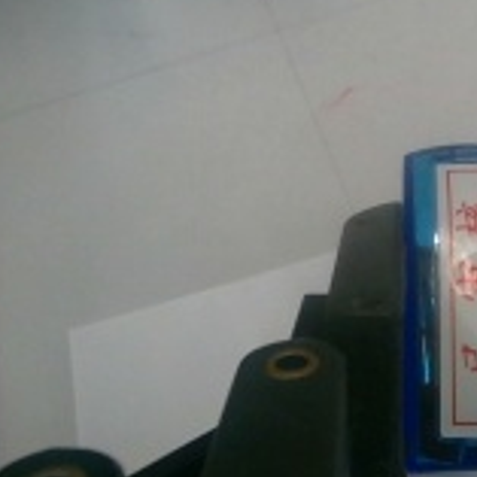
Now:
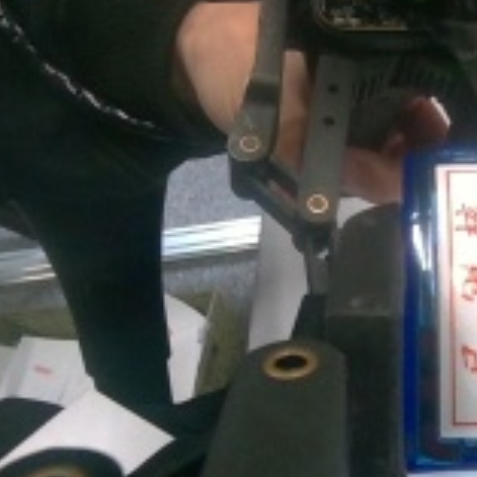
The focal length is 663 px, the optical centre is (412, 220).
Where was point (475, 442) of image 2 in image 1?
moved
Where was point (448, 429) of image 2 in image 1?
moved
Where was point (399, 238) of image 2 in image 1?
on the gripper
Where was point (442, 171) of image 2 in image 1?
moved
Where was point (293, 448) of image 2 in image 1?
on the gripper
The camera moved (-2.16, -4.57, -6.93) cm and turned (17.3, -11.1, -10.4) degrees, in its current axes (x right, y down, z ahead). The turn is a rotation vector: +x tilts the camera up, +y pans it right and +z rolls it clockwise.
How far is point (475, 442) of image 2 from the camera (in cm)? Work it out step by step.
Match in image 1: it moved, so can't triangulate
Depth ≈ 8.2 cm
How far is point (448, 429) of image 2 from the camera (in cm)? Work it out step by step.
Match in image 1: it moved, so can't triangulate
Depth ≈ 8.2 cm
